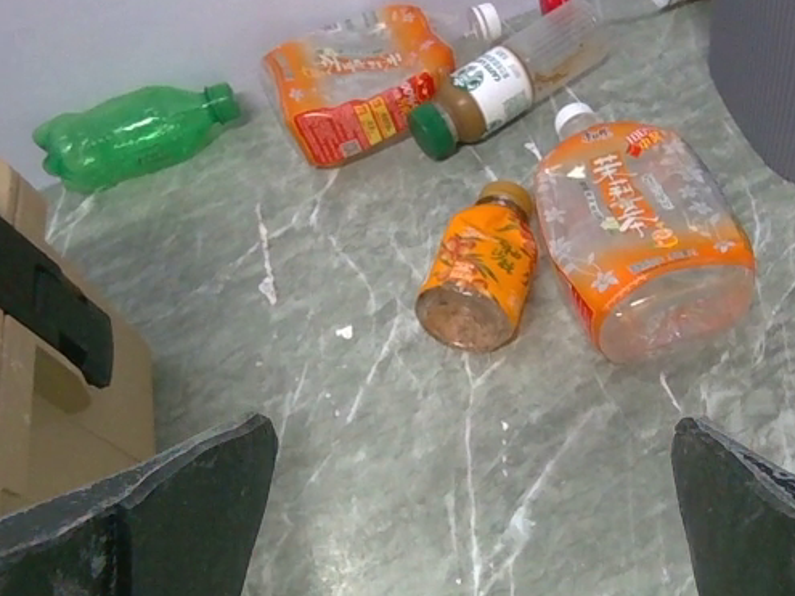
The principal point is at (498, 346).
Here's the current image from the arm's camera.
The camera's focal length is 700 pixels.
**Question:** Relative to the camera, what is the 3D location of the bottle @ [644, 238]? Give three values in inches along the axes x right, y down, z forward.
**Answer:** (3.3, -2.4, 15.6)

